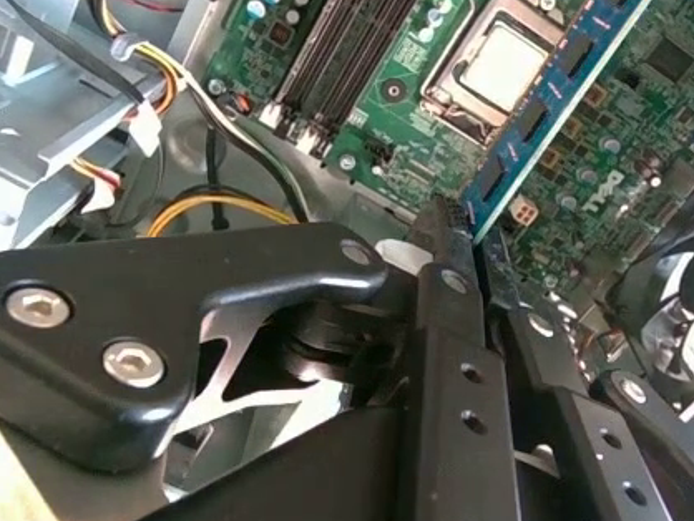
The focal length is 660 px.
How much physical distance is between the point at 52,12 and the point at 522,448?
24.7 cm

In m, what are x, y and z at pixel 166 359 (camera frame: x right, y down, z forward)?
(-0.021, 0.012, 0.078)

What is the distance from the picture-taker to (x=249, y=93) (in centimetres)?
32.5

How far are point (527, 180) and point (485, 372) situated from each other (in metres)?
0.258

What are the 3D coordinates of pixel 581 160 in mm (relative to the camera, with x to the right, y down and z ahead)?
(120, -51, 329)

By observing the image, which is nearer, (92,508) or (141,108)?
(92,508)

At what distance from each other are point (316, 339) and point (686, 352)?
0.638ft

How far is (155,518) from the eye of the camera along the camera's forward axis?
6.5 cm

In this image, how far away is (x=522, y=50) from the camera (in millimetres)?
301

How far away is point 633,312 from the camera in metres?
0.287

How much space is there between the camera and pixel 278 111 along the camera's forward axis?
1.015 feet

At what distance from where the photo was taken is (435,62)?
12.27 inches

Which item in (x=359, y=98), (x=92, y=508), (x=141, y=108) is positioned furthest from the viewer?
(x=359, y=98)

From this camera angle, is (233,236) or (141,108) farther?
(141,108)

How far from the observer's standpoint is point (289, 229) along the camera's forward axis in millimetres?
114

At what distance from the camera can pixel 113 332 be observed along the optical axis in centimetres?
7.9

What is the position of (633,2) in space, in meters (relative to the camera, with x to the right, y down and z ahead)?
(0.060, -0.055, 0.135)

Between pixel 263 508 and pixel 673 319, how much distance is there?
24.5 centimetres

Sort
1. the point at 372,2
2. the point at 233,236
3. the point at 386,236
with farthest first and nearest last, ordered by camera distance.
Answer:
1. the point at 386,236
2. the point at 372,2
3. the point at 233,236

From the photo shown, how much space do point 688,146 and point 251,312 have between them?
0.299 m

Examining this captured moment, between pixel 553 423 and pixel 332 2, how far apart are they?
0.234 meters

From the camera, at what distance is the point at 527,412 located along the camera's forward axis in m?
0.103

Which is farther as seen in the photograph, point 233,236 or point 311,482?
point 233,236
